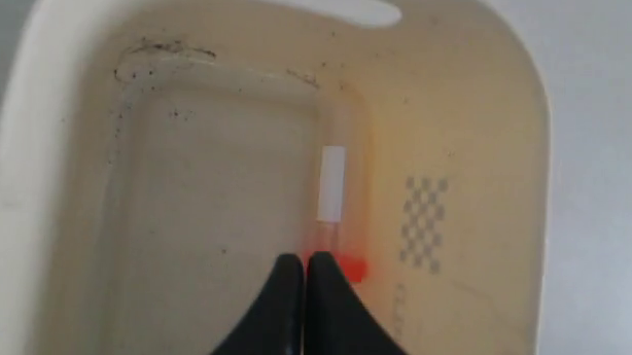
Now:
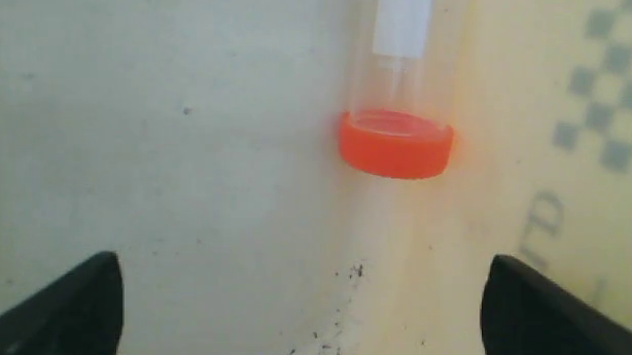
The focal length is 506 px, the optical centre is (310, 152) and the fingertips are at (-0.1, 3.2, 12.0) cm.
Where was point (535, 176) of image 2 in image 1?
[395, 276]
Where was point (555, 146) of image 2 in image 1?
[400, 261]
